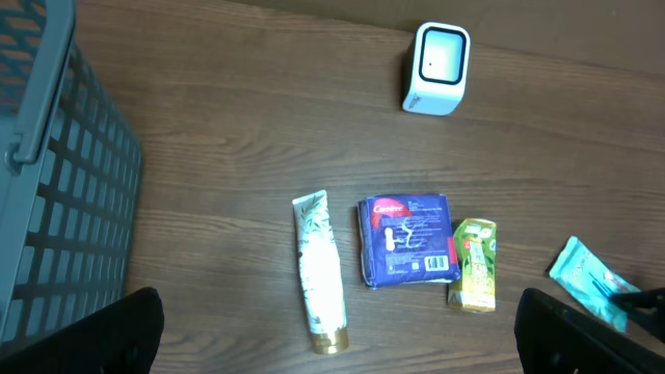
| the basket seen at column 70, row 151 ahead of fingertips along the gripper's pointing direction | 7.6 inches |
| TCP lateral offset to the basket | 8.8 inches to the left |
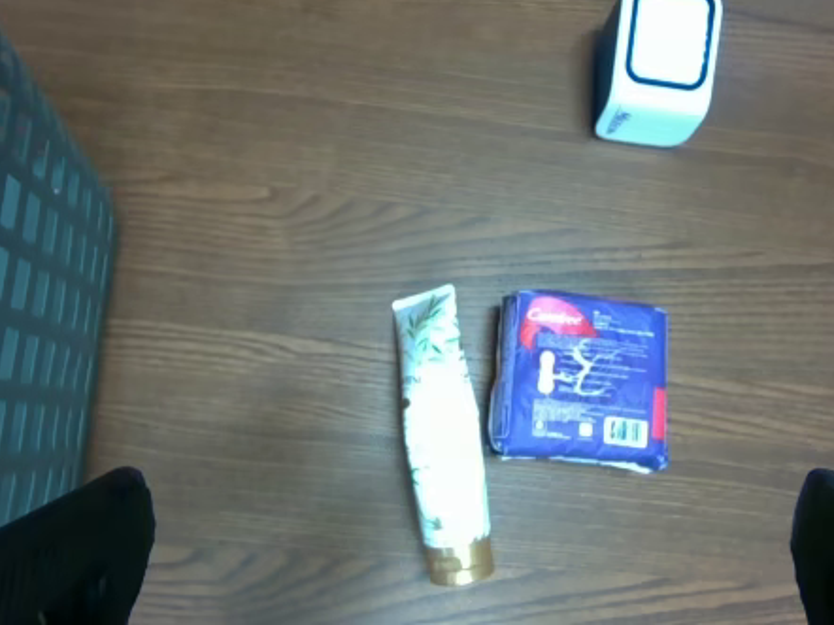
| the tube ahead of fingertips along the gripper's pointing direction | 11.1 inches |
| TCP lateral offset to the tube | 0.6 inches to the left |
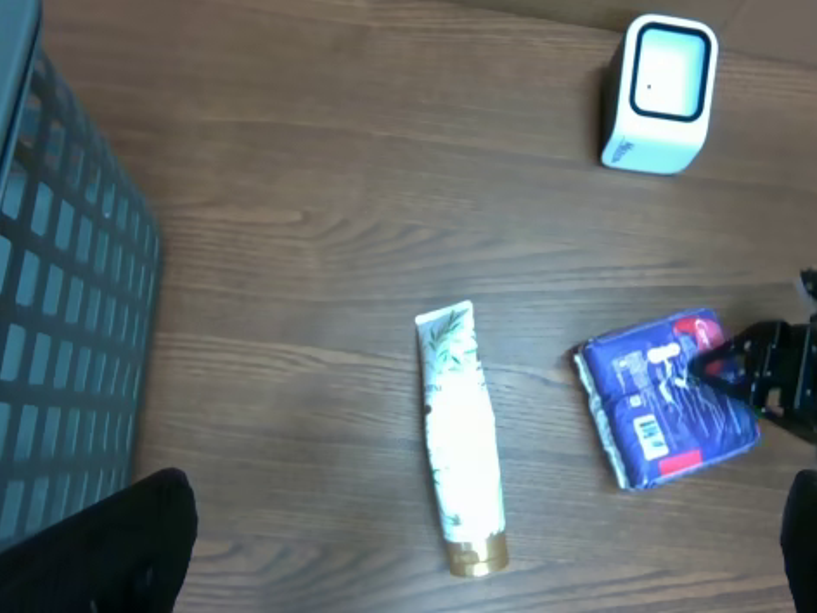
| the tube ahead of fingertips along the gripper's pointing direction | 11.2 inches |
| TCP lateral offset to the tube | 0.6 inches to the left |
